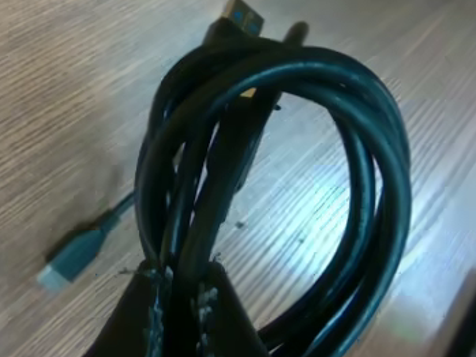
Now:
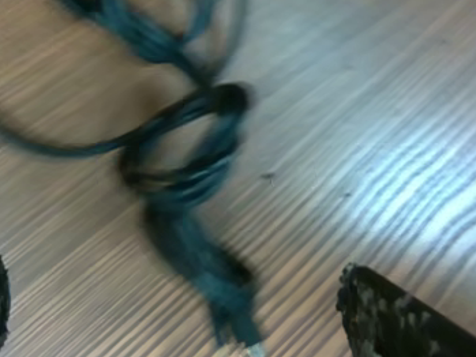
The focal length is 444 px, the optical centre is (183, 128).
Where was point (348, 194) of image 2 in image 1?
[302, 239]
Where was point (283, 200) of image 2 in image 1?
[252, 245]
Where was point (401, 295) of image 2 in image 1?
on the gripper
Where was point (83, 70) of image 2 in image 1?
[89, 128]
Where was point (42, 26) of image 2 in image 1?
[54, 87]
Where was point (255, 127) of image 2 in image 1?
hidden
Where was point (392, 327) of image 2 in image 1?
on the gripper
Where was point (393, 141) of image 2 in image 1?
[335, 193]
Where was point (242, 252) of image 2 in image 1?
hidden
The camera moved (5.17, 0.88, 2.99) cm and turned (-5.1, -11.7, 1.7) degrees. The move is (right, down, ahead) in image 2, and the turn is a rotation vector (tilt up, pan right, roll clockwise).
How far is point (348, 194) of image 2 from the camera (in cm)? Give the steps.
Match in image 1: (302, 239)
Lens distortion: small
With the camera's turn undone = (302, 239) rotated by (5.1, 11.7, -1.7) degrees = (406, 200)
Disparity in x = 406 - 348 = 58 px
Pixels from centre = 406 - 183 = 223 px
Depth = (focal length * move right - pixels from centre * move ahead) / disparity = (444 * 5.17 - 223 * 2.99) / 58 = (2295.48 - 666.77) / 58 = 1628.71 / 58 = 28.1 cm
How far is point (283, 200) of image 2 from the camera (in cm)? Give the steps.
Match in image 1: (252, 245)
Lens distortion: small
With the camera's turn undone = (252, 245) rotated by (5.1, 11.7, -1.7) degrees = (350, 205)
Disparity in x = 350 - 283 = 67 px
Pixels from centre = 350 - 183 = 167 px
Depth = (focal length * move right - pixels from centre * move ahead) / disparity = (444 * 5.17 - 167 * 2.99) / 67 = (2295.48 - 499.33) / 67 = 1796.15 / 67 = 26.8 cm
